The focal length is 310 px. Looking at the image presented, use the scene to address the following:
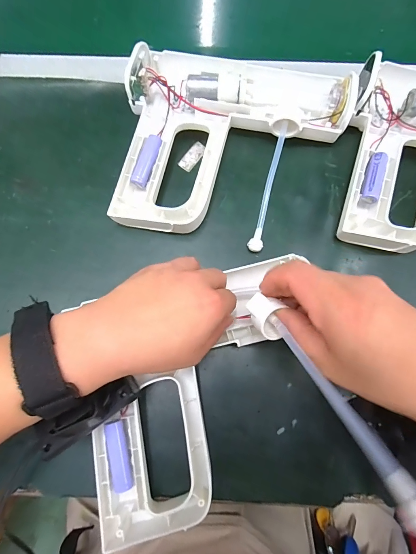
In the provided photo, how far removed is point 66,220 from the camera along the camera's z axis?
308 millimetres

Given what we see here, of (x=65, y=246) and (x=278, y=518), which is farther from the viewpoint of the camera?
(x=278, y=518)

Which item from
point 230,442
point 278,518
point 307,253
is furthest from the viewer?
point 278,518

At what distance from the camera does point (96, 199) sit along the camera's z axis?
311 millimetres

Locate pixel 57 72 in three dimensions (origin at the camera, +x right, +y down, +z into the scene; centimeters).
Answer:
(-16.8, -22.8, 33.9)

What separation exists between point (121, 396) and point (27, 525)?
3.146ft

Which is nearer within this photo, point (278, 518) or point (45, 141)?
point (45, 141)

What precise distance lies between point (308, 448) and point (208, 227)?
8.52 inches

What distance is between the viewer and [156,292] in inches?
7.97

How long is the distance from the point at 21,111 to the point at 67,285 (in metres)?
0.20

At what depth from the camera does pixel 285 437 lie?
10.30 inches

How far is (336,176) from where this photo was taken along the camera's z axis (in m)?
0.31

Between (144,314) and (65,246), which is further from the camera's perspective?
(65,246)

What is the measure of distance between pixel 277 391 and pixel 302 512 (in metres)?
0.22

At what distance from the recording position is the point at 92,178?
0.32 meters

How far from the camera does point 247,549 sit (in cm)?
29.6

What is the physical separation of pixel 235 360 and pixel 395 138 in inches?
10.21

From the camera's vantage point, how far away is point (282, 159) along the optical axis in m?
0.32

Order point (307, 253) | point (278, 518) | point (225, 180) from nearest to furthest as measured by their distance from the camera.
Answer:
point (307, 253) < point (225, 180) < point (278, 518)

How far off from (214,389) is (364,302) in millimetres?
165

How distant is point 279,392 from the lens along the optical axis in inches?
10.66

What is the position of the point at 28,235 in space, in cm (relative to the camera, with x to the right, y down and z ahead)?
(-17.8, -4.2, 30.3)

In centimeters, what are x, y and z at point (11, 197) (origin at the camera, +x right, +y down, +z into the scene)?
(-20.0, -8.1, 31.1)
